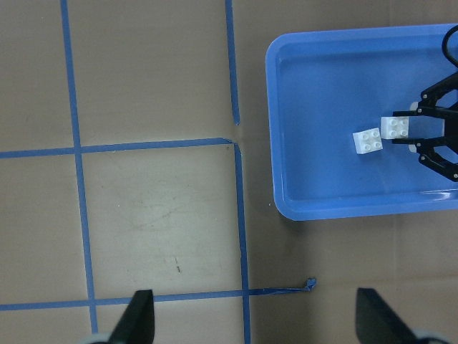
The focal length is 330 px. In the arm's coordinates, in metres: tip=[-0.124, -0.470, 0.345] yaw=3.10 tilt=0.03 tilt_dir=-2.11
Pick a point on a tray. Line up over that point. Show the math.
Tray: pixel (334, 82)
Where the gripper would land: (235, 193)
Error right in the picture ~ 0.150 m
Error up in the picture ~ 0.166 m
Picture right, in the arm's axes = (cos(yaw), sin(yaw)) = (cos(3.10), sin(3.10)) = (-0.999, 0.042)
Picture up, in the arm's axes = (-sin(yaw), cos(yaw)) = (-0.042, -0.999)
Move = error right * picture right + error up * picture up = 0.150 * (-0.999, 0.042) + 0.166 * (-0.042, -0.999) = (-0.157, -0.160) m
New position = tip + move = (-0.124, -0.470) + (-0.157, -0.160) = (-0.281, -0.630) m
Distance to move = sqrt((-0.157)**2 + (-0.160)**2) = 0.224 m
Lined up before moving (within 0.02 m)? 0.224 >= 0.02, so no
